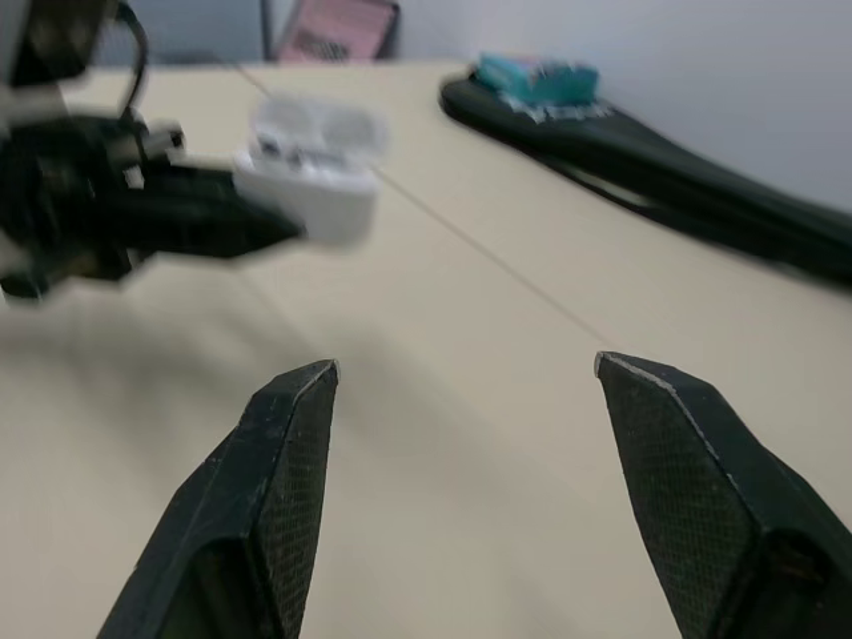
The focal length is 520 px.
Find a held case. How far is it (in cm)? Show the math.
Pixel: (313, 175)
Endpoints: (238, 154), (378, 184)
Size in the image = √((378 - 238)² + (184 - 154)²) = 143 px
True size ≈ 5.0 cm
Depth = focal length · true size / size in the image = 520 · 5.0 / 143 = 18.2 cm
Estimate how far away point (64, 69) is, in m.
0.182
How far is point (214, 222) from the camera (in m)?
0.174
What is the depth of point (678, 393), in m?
0.075
